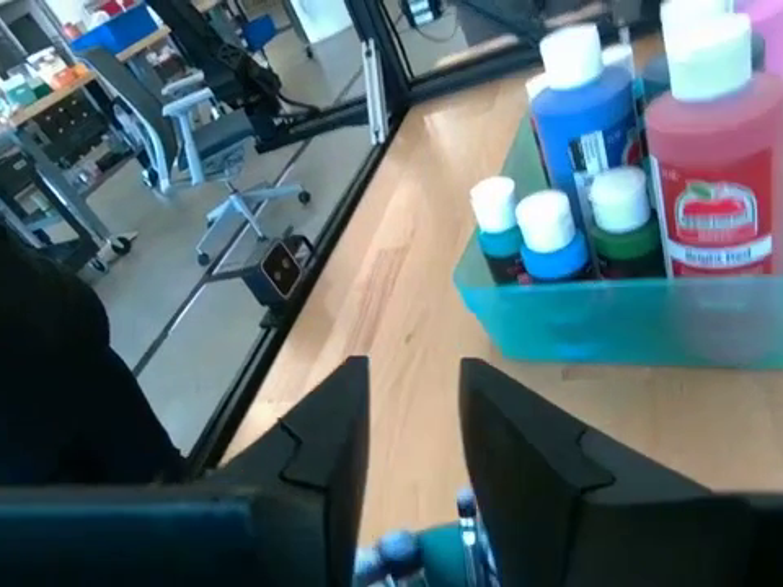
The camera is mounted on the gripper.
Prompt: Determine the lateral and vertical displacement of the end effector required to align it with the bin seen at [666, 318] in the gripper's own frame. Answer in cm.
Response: 13.5 cm to the right; 4.9 cm down.

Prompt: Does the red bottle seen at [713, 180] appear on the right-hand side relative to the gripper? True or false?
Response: True.

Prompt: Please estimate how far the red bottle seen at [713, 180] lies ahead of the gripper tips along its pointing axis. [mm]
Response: About 120 mm.

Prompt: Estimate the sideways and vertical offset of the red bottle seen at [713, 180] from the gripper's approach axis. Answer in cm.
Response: 12.9 cm to the right; 2.2 cm up.

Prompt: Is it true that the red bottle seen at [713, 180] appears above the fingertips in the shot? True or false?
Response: True.

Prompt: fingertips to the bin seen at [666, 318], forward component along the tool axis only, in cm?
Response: About 14.2 cm.

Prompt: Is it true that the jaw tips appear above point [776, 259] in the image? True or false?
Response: False.

